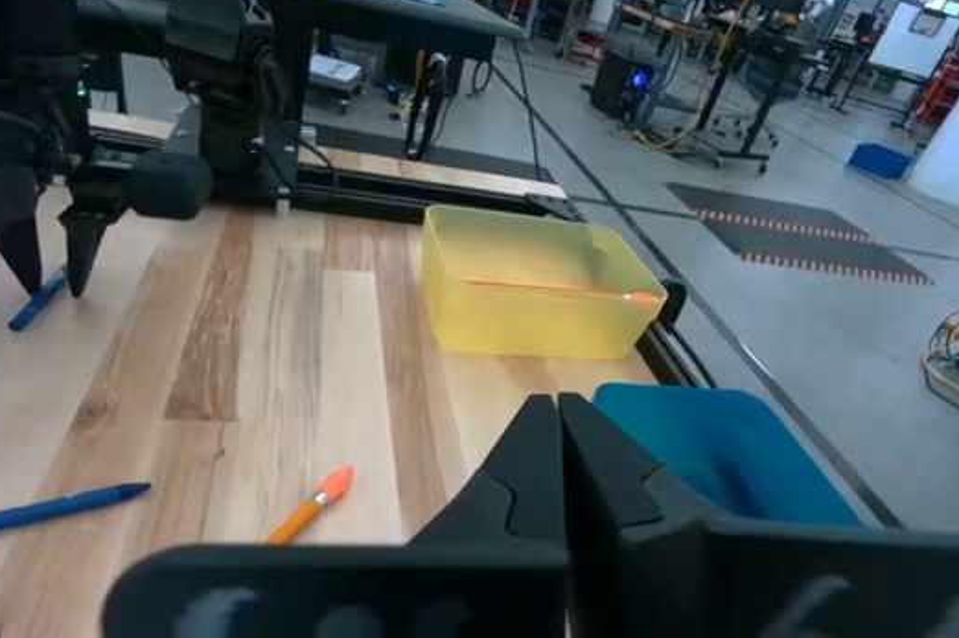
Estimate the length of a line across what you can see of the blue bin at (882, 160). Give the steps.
Real span ≈ 47.0 cm
Edges: (854, 151), (904, 170)
Span in pixels = √((904 - 854)² + (170 - 151)²) = 53 px
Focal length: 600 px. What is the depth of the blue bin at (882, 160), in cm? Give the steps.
Depth = focal length · real span / span in pixels = 600 · 47.0 / 53 = 532.1 cm
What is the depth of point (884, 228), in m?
4.196
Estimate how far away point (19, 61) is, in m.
0.308
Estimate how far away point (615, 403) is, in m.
0.363
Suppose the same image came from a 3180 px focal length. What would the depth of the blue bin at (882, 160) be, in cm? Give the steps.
Depth = focal length · real span / span in pixels = 3180 · 47.0 / 53 = 2820.0 cm
